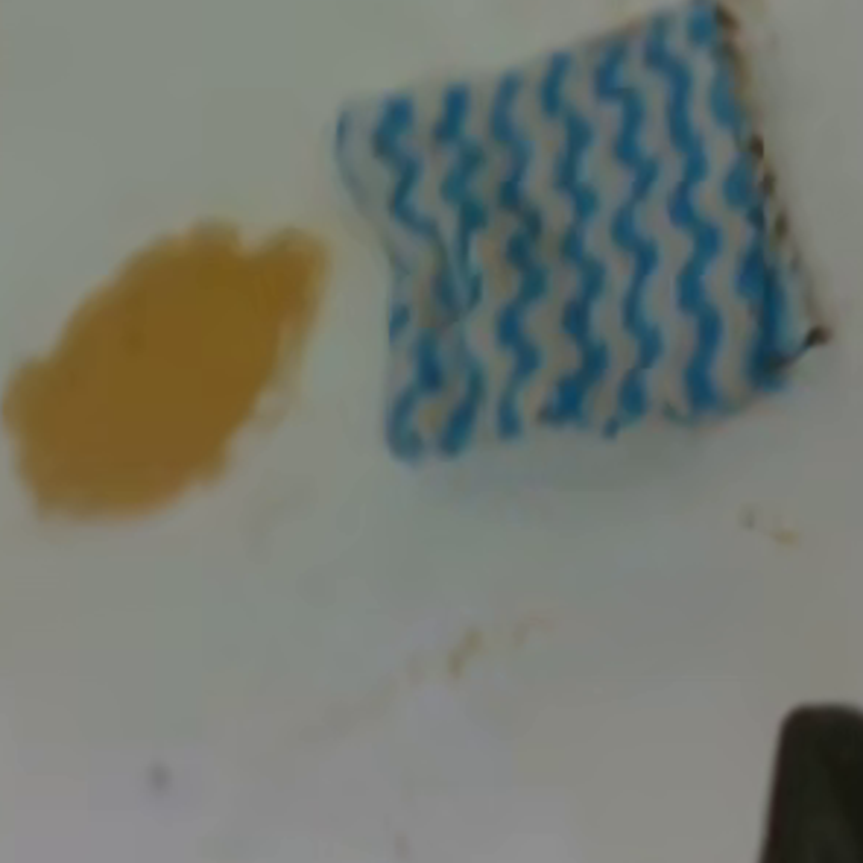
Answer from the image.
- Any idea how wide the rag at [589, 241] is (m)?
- 0.085 m
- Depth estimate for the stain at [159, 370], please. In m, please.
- 0.454 m
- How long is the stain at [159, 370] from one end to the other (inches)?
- 3.8 in
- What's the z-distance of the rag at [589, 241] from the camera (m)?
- 0.380 m
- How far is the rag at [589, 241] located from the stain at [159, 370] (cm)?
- 12.1 cm
